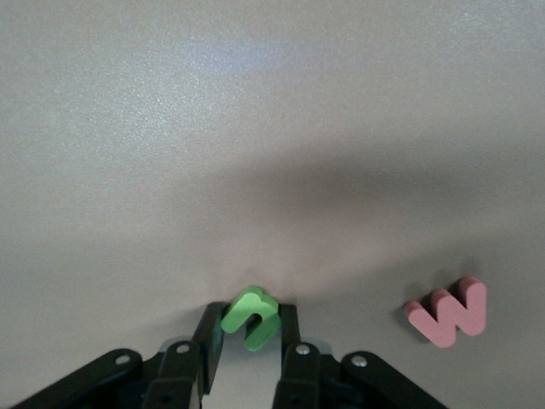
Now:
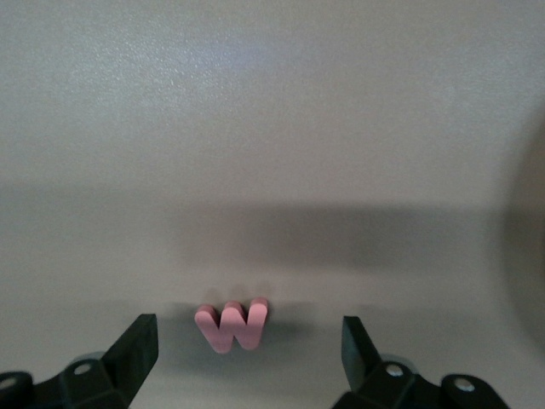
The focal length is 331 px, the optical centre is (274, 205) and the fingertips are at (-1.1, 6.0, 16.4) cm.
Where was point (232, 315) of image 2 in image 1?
[449, 304]
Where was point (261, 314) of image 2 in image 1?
[479, 294]
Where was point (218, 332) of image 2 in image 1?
[438, 326]
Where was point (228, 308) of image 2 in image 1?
[442, 297]
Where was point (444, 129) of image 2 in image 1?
out of view
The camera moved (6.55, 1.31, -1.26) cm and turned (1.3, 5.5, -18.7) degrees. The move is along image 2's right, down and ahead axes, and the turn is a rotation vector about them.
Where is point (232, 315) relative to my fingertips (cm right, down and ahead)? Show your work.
Same point in image 1: (449, 304)
Lens distortion: small
With the camera's turn undone = (449, 304) rotated by (-1.3, -5.5, 18.7) degrees = (372, 353)
Disparity in x = 372 − 232 = 140 px
Pixels from centre = 372 − 274 = 98 px
Depth = (focal length × move right − pixels from centre × move ahead) / disparity = (331 × 6.55 − 98 × (-1.26)) / 140 = (2168.05 − (-123.48)) / 140 = 2291.53 / 140 = 16.4 cm
Right of the camera = (x − centre x) × depth / focal length = (232 − 274) × 16.4 / 331 = -2.1 cm
Down from the camera = (y − centre y) × depth / focal length = (315 − 205) × 16.4 / 331 = 5.5 cm
Offset = (right, down, depth) − fingertips = (-2.1, 5.5, 16.4) − (-1.1, 6.0, 16.4) = (-1.0, -0.5, 0.0) cm
Would the fingertips close on that exact spot? yes
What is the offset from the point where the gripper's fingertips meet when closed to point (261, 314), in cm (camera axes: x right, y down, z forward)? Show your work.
Same point in image 1: (479, 294)
Lens distortion: small
With the camera's turn undone = (479, 294) rotated by (-1.3, -5.5, 18.7) degrees = (401, 351)
Disparity in x = 401 − 261 = 140 px
Pixels from centre = 401 − 274 = 127 px
Depth = (focal length × move right − pixels from centre × move ahead) / disparity = (331 × 6.55 − 127 × (-1.26)) / 140 = (2168.05 − (-160.02)) / 140 = 2328.07 / 140 = 16.6 cm
Right of the camera = (x − centre x) × depth / focal length = (261 − 274) × 16.6 / 331 = -0.7 cm
Down from the camera = (y − centre y) × depth / focal length = (314 − 205) × 16.6 / 331 = 5.5 cm
Offset = (right, down, depth) − fingertips = (-0.7, 5.5, 16.6) − (-1.1, 6.0, 16.4) = (0.4, -0.5, 0.2) cm
Would the fingertips close on that exact spot? yes
